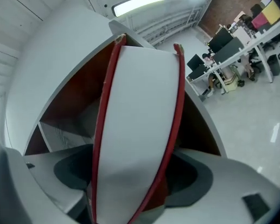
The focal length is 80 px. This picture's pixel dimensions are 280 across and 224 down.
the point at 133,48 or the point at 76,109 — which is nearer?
the point at 133,48

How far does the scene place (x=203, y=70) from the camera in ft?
6.364

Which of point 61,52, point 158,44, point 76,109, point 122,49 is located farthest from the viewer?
point 158,44

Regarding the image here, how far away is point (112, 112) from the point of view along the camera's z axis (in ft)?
0.191

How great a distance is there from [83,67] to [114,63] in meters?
0.088

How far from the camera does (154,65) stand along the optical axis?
58 mm

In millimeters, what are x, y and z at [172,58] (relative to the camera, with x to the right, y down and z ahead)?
(28, -44, 58)

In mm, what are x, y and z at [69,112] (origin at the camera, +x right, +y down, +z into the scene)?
(-182, 6, 170)

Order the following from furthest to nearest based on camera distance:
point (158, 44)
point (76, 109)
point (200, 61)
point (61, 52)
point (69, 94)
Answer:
point (158, 44)
point (200, 61)
point (61, 52)
point (76, 109)
point (69, 94)

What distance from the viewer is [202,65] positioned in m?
1.856

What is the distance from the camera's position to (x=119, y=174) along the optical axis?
0.061 metres

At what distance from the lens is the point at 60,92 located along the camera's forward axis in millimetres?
102

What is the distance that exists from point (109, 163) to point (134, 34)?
168mm

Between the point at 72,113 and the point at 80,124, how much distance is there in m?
0.051

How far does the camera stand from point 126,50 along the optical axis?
5.7cm

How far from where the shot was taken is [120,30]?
0.312 feet

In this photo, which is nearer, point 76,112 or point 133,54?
point 133,54

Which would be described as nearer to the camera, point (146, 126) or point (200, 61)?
point (146, 126)

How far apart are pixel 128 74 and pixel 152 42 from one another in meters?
3.400

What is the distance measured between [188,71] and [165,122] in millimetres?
3650

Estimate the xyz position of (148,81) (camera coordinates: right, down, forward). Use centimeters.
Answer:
(0.6, -2.2, 5.8)

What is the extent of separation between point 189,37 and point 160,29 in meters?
1.770

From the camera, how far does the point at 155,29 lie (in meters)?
1.830
